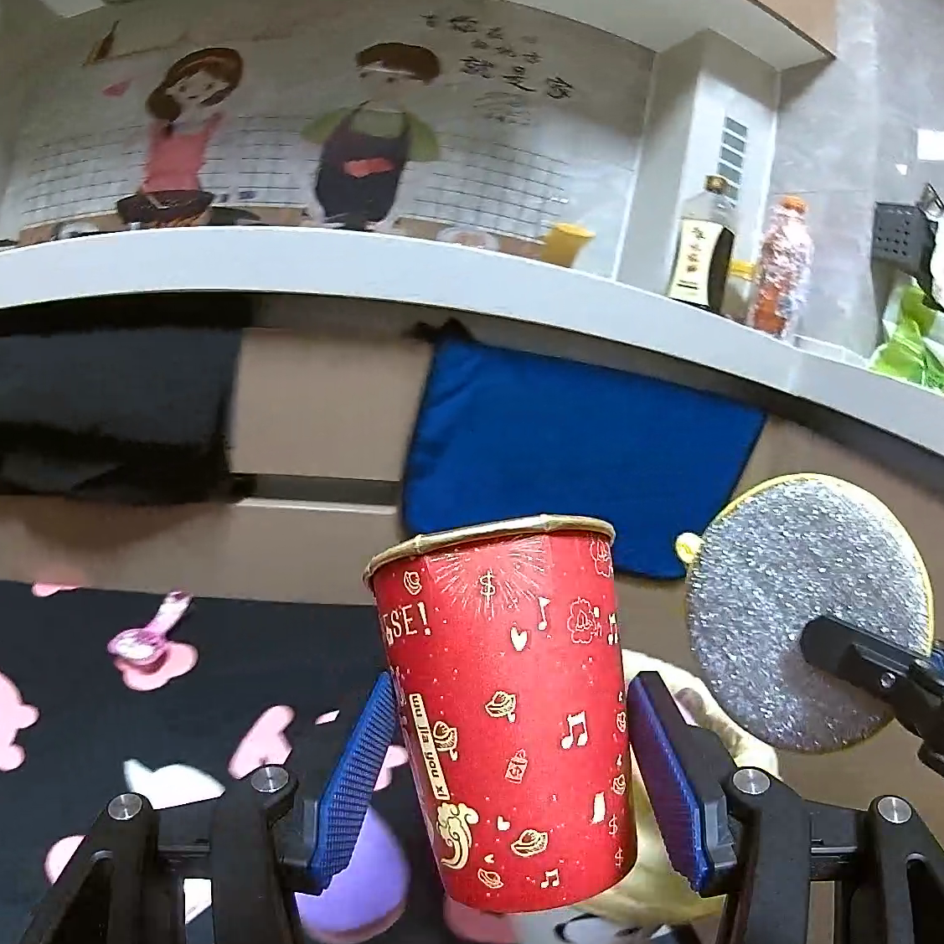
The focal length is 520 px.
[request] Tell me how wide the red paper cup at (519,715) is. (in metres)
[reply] 0.047
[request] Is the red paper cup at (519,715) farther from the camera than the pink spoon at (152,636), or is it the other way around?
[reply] pink spoon
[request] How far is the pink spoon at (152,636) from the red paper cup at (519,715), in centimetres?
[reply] 39.5
